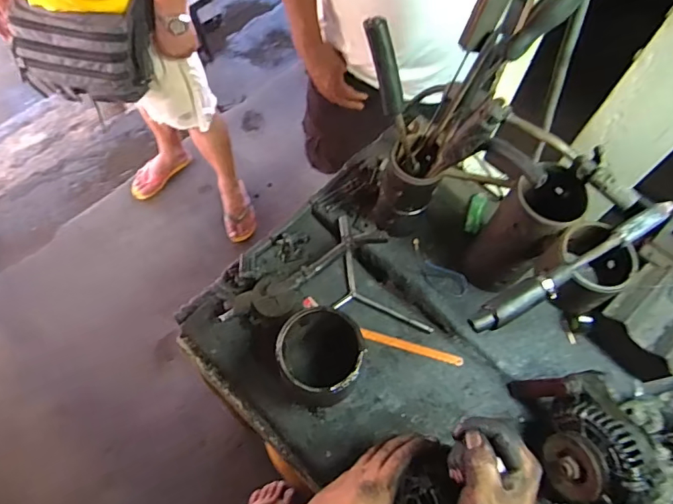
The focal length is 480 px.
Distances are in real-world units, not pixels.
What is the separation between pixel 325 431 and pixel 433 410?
0.16 m

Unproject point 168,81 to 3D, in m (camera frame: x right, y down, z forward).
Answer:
(-0.416, -0.424, 1.209)

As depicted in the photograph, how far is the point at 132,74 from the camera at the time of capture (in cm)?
110.4

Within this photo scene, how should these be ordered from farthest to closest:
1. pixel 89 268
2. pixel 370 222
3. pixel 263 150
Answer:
1. pixel 263 150
2. pixel 89 268
3. pixel 370 222

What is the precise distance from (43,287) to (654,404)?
1.72 meters

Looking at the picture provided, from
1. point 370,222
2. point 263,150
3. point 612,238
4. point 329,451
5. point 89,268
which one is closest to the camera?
point 612,238

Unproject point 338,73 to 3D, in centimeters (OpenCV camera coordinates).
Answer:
(0.5, -37.5, 101.1)

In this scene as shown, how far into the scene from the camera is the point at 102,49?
3.409 ft

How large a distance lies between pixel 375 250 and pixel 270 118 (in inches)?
51.13

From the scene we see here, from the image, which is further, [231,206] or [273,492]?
[231,206]

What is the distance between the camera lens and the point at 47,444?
4.640ft

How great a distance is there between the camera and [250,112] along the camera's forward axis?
1.98 meters

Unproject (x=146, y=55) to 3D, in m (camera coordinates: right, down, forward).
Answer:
(-0.439, -0.455, 1.127)

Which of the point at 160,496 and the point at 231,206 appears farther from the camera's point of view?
the point at 231,206

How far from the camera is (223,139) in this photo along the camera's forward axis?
4.987ft

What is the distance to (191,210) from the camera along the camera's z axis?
1.77m

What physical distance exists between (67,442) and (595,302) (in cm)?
146.1

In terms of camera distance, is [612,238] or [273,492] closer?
[612,238]

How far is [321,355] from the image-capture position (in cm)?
72.1

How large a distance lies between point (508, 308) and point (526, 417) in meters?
0.28

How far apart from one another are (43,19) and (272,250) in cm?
74.8

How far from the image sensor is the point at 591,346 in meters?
0.72

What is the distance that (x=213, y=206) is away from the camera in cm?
176.8
